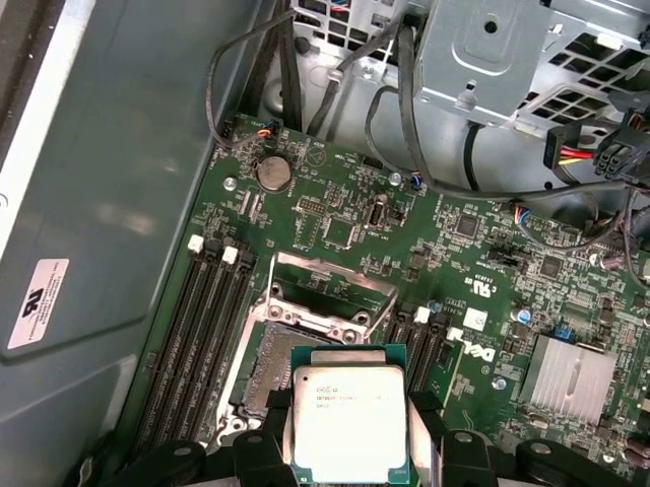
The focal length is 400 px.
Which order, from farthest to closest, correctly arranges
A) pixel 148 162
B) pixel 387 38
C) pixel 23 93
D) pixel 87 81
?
pixel 387 38 > pixel 148 162 > pixel 87 81 > pixel 23 93

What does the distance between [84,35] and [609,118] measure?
26.5 centimetres

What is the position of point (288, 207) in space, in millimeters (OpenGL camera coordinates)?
(-22, 25, -245)

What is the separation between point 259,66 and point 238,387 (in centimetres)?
20.4

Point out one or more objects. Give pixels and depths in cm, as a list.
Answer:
- cpu cover [343, 273]: 24.5 cm

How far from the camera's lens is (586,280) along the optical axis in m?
0.249

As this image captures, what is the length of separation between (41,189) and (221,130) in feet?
0.455

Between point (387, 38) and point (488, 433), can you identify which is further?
point (488, 433)

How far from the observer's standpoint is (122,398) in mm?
237

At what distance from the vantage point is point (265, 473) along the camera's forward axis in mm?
89

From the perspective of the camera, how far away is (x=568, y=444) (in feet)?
0.802

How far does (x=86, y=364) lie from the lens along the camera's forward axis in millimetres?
180

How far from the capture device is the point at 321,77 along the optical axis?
10.51 inches

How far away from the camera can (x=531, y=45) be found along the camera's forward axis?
168 millimetres

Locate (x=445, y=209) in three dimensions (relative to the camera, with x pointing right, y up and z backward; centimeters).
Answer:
(7.4, 2.4, -24.9)

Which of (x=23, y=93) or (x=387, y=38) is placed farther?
(x=387, y=38)

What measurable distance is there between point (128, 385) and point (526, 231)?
252 mm

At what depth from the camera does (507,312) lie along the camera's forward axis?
247 millimetres
